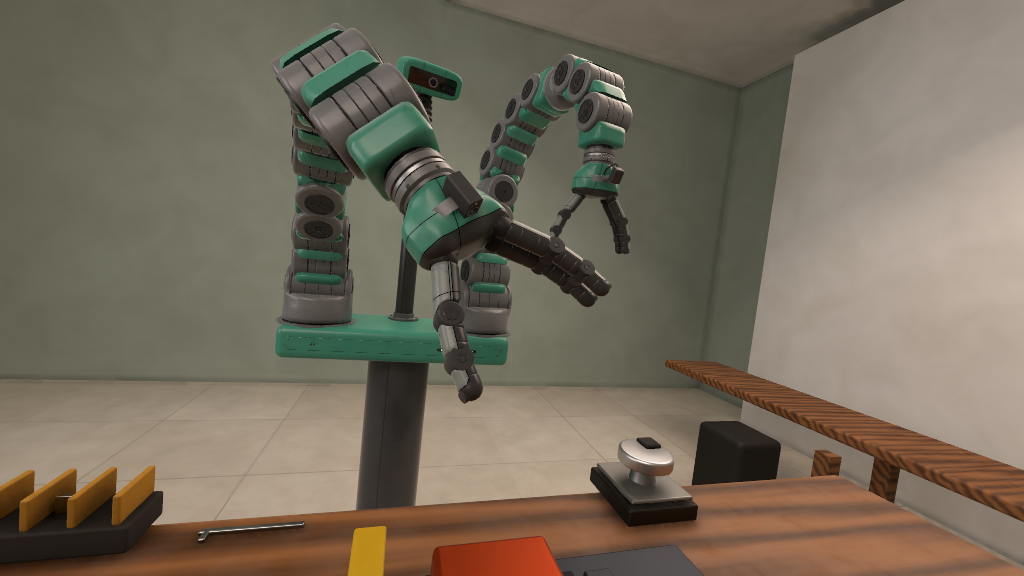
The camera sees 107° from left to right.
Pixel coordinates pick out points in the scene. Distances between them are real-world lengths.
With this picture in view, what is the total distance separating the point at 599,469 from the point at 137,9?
372.3cm

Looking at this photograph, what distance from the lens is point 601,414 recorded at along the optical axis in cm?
291.0

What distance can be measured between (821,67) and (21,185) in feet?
17.289

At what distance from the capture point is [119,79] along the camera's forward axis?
7.978 ft

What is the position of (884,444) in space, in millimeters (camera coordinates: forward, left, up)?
(1551, -1508, -634)

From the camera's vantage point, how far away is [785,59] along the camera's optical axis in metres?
3.197

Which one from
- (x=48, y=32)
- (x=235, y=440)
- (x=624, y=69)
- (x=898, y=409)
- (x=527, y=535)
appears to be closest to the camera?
(x=527, y=535)

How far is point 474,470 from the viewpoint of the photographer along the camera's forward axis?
6.390 ft

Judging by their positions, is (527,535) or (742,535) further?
(742,535)

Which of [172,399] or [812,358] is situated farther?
[812,358]

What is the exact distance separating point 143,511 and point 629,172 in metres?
3.654

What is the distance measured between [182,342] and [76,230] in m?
0.917

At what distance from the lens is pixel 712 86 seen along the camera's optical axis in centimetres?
364.0

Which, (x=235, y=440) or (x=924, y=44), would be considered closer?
(x=235, y=440)

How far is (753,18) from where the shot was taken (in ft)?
9.039

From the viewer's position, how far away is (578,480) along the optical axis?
196.0 centimetres

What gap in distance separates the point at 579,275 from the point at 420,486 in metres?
1.765

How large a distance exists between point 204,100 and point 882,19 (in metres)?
4.358

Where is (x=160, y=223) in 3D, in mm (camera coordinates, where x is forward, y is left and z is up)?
(2558, 2347, 431)

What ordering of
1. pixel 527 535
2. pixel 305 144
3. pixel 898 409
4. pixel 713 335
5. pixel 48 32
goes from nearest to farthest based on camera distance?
pixel 527 535 → pixel 305 144 → pixel 898 409 → pixel 48 32 → pixel 713 335

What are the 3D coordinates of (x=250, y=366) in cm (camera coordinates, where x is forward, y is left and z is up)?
(278.2, 189.9, -57.0)

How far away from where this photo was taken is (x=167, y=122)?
251.9 cm

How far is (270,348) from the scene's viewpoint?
2.807m
